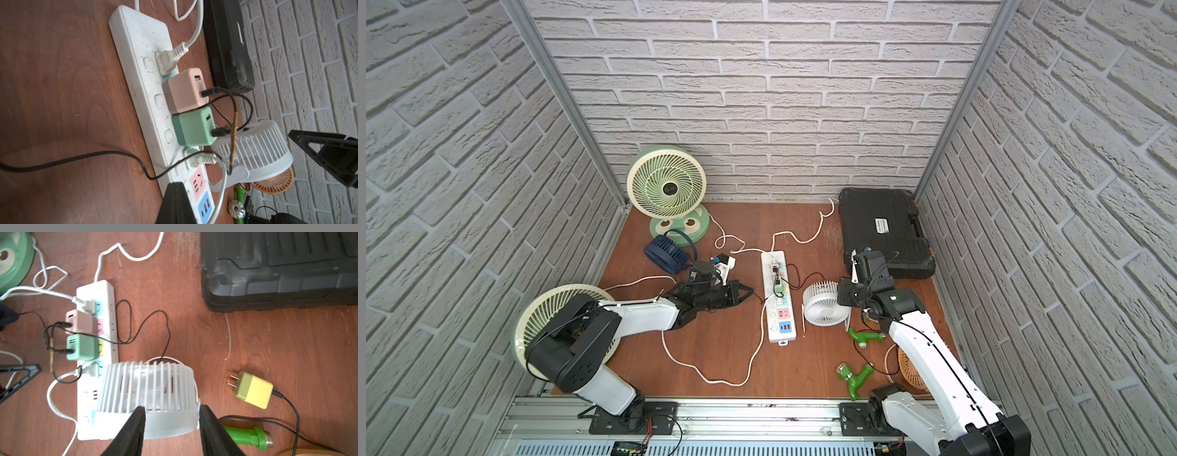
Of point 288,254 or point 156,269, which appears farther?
point 156,269

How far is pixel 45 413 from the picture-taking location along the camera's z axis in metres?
0.29

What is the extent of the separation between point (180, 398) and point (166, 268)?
258 mm

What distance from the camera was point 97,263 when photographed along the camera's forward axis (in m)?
0.32

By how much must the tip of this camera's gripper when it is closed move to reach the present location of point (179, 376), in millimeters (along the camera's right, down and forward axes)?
(5, -15, 48)

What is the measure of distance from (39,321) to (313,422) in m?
0.61

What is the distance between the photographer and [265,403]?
7.21 inches

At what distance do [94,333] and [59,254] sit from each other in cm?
29.9

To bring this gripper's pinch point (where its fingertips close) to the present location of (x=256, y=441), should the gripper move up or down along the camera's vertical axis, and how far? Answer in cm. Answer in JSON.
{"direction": "down", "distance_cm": 8.6}

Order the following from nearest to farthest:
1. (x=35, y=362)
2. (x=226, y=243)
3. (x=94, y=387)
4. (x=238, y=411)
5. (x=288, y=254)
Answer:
(x=288, y=254) < (x=226, y=243) < (x=238, y=411) < (x=94, y=387) < (x=35, y=362)

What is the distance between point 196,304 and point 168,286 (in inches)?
2.83

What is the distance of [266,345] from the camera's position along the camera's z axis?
0.22 meters

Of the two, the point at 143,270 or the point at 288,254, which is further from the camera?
the point at 143,270

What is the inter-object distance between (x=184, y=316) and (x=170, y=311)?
0.03 m

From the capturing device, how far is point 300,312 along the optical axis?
8.64 inches

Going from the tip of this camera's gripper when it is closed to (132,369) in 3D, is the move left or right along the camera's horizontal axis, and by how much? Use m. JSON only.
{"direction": "left", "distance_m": 0.048}

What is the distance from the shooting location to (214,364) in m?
0.23

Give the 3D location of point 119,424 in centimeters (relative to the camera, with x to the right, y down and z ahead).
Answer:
(-5.3, 7.3, 12.2)

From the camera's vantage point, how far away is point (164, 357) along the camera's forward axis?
250mm

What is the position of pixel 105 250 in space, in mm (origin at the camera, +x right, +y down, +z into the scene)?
(-179, -224, 323)

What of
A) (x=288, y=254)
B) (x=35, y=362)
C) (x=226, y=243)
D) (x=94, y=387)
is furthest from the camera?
(x=35, y=362)

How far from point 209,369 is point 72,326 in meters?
0.25

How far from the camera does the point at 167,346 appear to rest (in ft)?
0.84

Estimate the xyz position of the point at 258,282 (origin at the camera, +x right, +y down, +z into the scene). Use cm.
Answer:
(11.3, -7.7, 16.9)

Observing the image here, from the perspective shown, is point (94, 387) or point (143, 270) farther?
point (143, 270)

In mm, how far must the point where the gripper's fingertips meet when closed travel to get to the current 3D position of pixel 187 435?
168

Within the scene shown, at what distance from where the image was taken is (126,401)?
0.426 ft
